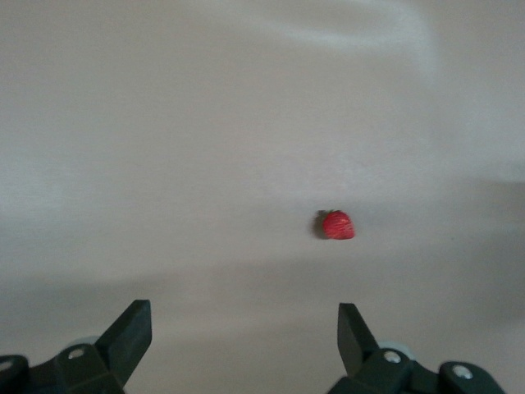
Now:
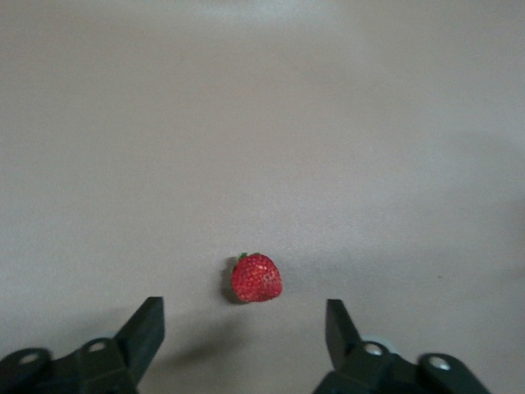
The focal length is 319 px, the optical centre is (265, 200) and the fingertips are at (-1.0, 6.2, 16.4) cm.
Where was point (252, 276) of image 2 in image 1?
[337, 225]
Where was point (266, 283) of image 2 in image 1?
[345, 230]
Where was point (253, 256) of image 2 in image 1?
[338, 212]
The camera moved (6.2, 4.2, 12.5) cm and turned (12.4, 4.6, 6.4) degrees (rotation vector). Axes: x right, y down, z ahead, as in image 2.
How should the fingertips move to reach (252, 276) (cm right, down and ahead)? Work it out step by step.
Match in image 1: (337, 225)
Lens distortion: small
Without the rotation = (337, 225) rotated by (-12.4, -4.6, -6.4) degrees = (319, 289)
Disparity in x = 319 - 252 = 67 px
Pixels from centre = 319 - 265 = 54 px
Depth = (focal length × move right - pixels from centre × move ahead) / disparity = (319 × 6.2 - 54 × 12.5) / 67 = (1977.8 - 675) / 67 = 1302.8 / 67 = 19.4 cm
Right of the camera = (x - centre x) × depth / focal length = (252 - 265) × 19.4 / 319 = -0.8 cm
Down from the camera = (y - centre y) × depth / focal length = (276 - 200) × 19.4 / 319 = 4.6 cm
Offset = (right, down, depth) - fingertips = (-0.8, 4.6, 19.4) - (-1.0, 6.2, 16.4) = (0.2, -1.6, 3.0) cm
If I closed now, would that point be between the fingertips? no
